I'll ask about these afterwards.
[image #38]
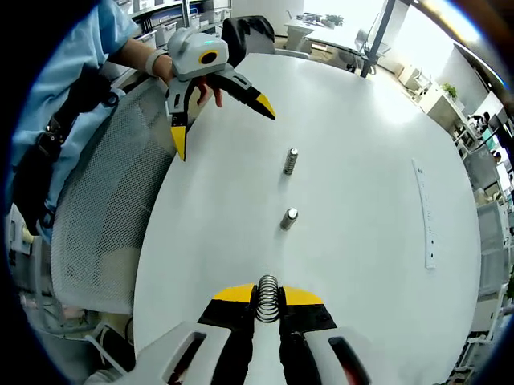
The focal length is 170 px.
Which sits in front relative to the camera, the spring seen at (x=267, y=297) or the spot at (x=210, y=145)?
the spring seen at (x=267, y=297)
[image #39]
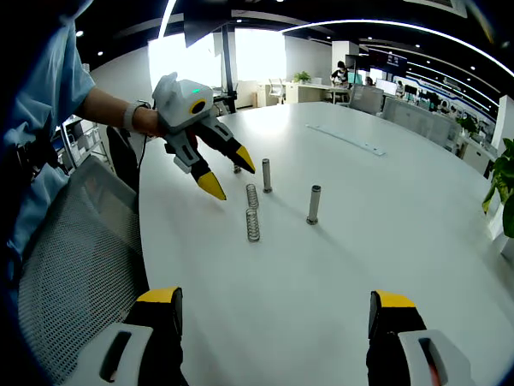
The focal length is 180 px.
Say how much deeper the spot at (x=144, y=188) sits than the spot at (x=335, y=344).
roughly 0.260 metres
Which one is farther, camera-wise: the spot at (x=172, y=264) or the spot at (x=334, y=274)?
the spot at (x=172, y=264)
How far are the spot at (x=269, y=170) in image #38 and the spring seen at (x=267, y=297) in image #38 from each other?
roughly 0.229 metres
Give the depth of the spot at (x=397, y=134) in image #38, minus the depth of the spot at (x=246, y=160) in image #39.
0.067 metres
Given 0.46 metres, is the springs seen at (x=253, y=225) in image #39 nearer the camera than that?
yes
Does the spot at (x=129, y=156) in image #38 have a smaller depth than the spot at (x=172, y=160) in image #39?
yes
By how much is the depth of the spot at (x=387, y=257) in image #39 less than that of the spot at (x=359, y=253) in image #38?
0.067 metres
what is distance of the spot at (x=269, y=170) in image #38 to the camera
roughly 0.293 metres
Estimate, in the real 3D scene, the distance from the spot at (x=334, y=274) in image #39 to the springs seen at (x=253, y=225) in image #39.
roughly 0.124 metres
